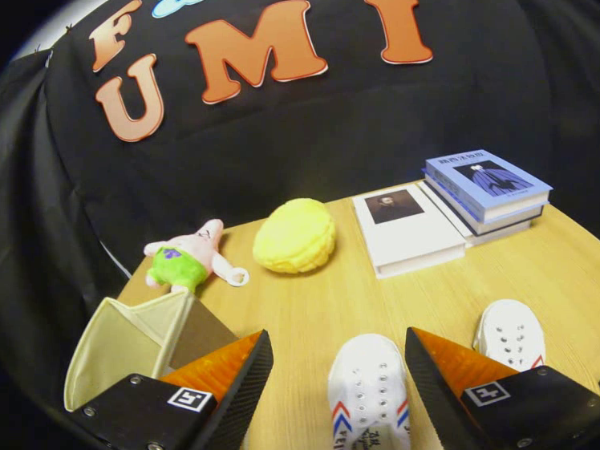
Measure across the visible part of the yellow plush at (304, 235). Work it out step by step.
True size ≈ 13.1 cm
Endpoints: (256, 235), (334, 235)
Apparent size = 334 - 256 = 78 px
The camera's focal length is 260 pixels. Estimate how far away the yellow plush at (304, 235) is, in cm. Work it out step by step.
Depth = focal length * true size / apparent size = 260 * 13.1 / 78 = 43.7 cm
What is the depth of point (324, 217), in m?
0.443
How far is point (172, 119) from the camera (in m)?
0.599
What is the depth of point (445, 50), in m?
0.543
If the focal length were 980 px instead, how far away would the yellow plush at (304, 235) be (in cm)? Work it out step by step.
Depth = focal length * true size / apparent size = 980 * 13.1 / 78 = 164.6 cm
